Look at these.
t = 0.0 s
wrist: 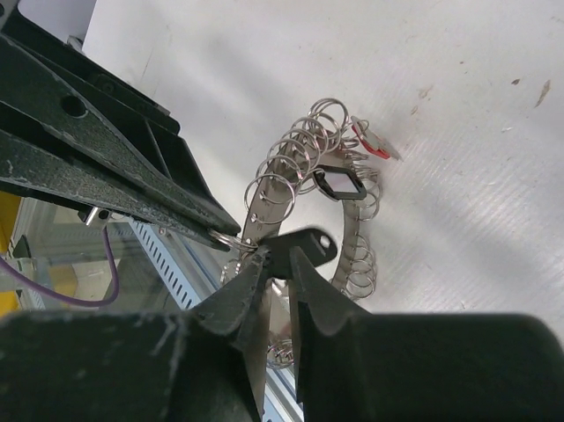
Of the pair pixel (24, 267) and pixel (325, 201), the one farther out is pixel (24, 267).
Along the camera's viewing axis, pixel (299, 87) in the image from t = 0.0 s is 0.303 m out.
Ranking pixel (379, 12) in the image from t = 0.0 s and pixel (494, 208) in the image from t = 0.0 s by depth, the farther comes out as pixel (379, 12) in the image from t = 0.0 s.
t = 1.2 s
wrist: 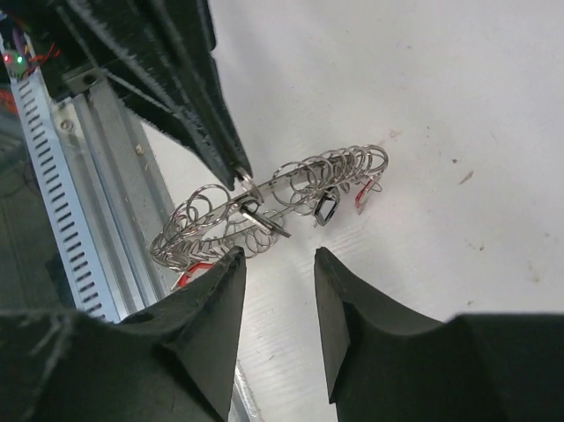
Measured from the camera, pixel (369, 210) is 0.283 m away.
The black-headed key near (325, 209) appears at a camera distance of 0.274 m.
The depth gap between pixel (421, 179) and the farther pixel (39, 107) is 0.090 m.
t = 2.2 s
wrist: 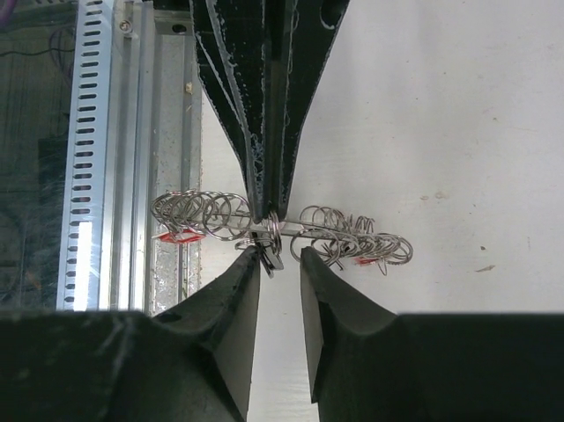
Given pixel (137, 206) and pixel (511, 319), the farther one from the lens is pixel (137, 206).
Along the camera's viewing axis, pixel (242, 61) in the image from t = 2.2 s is 0.107 m out.
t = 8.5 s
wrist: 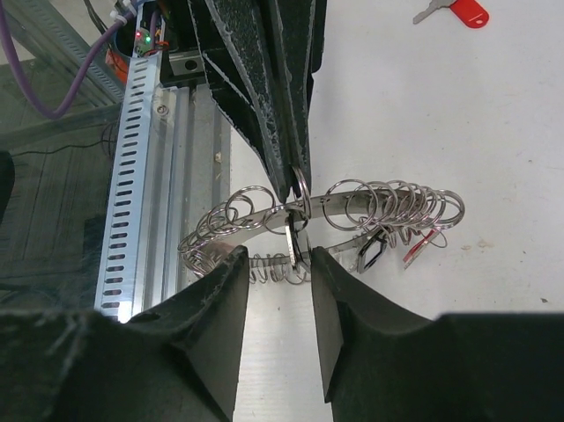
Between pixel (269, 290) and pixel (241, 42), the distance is 0.201 m.
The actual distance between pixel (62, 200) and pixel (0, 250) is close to 0.300 m.
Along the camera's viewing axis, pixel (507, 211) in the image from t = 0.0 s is 0.207 m out.
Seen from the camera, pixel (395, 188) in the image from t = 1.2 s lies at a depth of 0.282 m.
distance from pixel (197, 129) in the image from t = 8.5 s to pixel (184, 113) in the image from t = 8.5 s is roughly 0.028 m
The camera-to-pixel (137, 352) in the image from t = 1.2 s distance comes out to 0.046 m.
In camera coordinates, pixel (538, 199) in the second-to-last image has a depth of 0.276 m.
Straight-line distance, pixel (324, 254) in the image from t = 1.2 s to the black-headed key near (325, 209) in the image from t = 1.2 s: 0.144 m.
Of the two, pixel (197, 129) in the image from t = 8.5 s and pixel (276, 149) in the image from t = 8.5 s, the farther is pixel (197, 129) in the image from t = 8.5 s.
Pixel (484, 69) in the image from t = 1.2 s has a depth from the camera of 0.286 m.
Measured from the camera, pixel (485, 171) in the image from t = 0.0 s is 0.214 m away.
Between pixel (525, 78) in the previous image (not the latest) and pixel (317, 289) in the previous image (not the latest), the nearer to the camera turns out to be pixel (317, 289) in the previous image (not the latest).
